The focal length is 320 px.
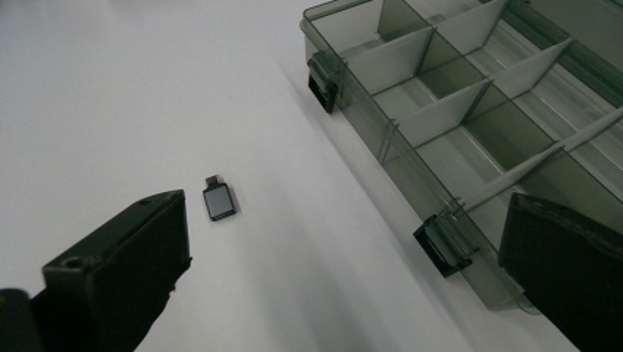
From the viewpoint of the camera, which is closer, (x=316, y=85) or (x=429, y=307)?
(x=429, y=307)

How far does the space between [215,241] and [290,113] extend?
96 millimetres

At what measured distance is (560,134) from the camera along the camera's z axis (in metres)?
0.202

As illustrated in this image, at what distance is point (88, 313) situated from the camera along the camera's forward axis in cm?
5.5

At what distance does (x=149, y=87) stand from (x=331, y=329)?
0.663ft

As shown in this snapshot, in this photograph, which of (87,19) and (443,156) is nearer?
(443,156)

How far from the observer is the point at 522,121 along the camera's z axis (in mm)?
163

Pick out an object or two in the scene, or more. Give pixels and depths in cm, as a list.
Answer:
- box [448, 157]: 19.5 cm
- adapter [219, 200]: 18.0 cm

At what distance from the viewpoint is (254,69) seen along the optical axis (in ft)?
0.772

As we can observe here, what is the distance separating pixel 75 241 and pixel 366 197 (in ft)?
0.543

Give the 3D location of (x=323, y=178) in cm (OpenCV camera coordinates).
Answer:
(0.8, 0.1, 19.2)

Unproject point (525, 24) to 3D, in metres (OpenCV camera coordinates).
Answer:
(0.138, -0.098, 0.204)

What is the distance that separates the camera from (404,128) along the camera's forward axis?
0.166 meters

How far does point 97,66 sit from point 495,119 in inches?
10.92

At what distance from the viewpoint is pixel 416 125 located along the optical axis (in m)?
0.171

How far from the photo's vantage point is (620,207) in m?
0.139

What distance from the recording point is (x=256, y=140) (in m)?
0.206

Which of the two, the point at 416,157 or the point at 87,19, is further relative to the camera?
the point at 87,19
